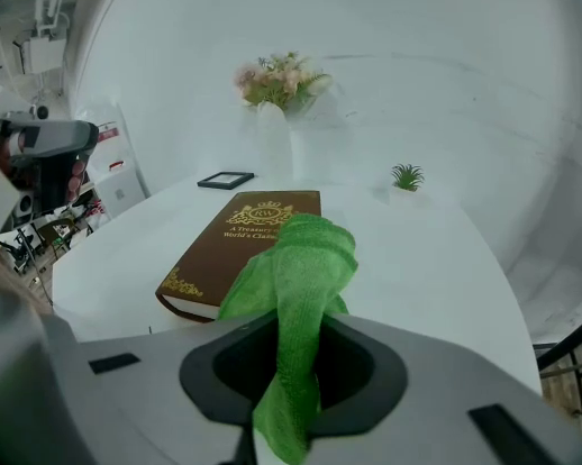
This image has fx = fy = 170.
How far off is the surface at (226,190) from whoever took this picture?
46.2 cm.

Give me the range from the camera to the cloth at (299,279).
8.8 cm.

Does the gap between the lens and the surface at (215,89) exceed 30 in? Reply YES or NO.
NO.

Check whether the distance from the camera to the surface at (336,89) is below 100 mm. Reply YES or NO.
NO.

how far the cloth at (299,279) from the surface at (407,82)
43.5 cm.

